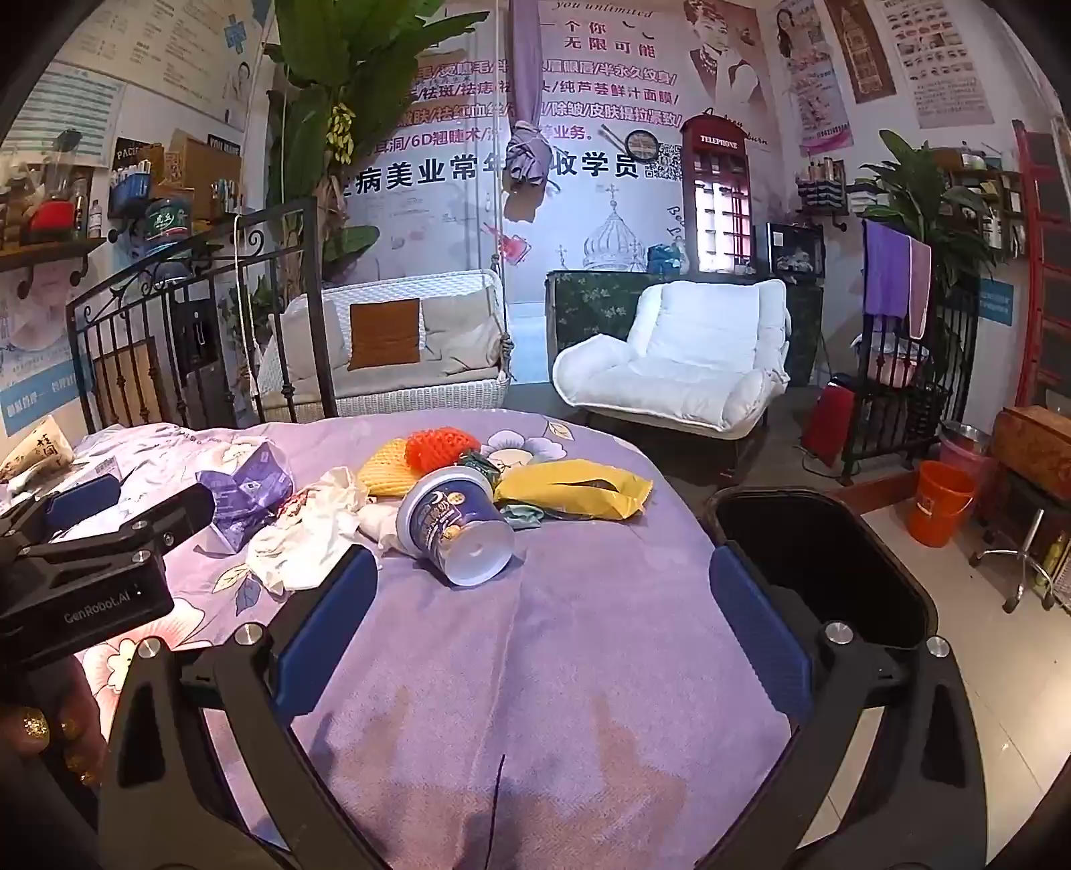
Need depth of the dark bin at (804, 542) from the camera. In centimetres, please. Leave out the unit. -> 46.0
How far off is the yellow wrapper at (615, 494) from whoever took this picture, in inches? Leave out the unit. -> 14.5
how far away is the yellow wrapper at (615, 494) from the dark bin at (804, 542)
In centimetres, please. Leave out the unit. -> 31.4
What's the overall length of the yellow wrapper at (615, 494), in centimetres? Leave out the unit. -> 14.3
